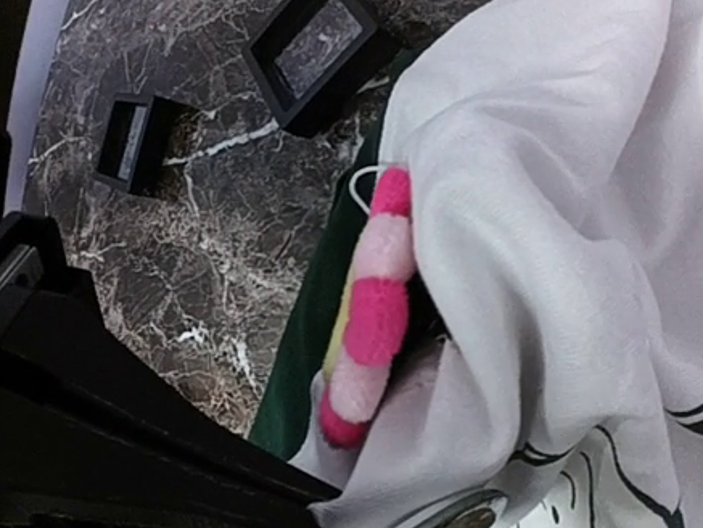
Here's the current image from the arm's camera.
- dist the point at (697, 150) to the marble table at pixel (190, 266): 10.8 inches
- the point at (462, 527) vs the marble table at pixel (190, 266) farther: the marble table at pixel (190, 266)
- the point at (346, 156) z distance from camera: 10.2 inches
- direct distance the point at (670, 144)–the point at (462, 527): 5.0 inches
- range the point at (547, 221) to the point at (346, 156): 7.0 inches
- the point at (697, 150) depth value: 5.7 inches
